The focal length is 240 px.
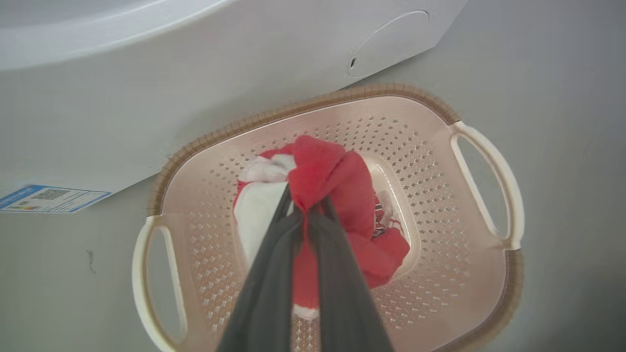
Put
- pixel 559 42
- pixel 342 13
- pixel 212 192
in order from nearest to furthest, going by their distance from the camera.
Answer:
pixel 342 13
pixel 212 192
pixel 559 42

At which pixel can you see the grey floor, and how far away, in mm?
(562, 73), 397 mm

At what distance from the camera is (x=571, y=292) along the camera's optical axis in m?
0.322

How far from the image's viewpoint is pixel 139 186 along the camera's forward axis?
0.374 m

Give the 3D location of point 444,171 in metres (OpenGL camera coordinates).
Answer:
(0.139, -0.002, -0.250)

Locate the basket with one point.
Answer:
(303, 105)

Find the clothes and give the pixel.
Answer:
(342, 185)

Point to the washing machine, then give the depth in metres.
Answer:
(195, 73), 0.210 metres

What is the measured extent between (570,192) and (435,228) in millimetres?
262

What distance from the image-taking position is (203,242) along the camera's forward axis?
0.907 ft

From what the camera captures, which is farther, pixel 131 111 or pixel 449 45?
pixel 449 45

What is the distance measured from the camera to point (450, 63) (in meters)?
0.411

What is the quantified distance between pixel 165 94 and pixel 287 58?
4.76 inches

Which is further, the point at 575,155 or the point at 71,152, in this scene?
the point at 575,155

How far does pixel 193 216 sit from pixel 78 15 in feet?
0.645

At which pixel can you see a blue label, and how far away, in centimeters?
(49, 197), 29.4 centimeters

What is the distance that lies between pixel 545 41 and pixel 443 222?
42.9 cm

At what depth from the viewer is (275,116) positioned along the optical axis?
0.780 ft

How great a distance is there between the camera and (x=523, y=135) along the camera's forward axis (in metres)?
0.376

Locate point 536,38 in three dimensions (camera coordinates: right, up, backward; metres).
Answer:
(0.410, 0.240, -0.415)

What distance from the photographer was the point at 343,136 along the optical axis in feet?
0.956

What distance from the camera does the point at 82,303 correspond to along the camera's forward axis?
339mm
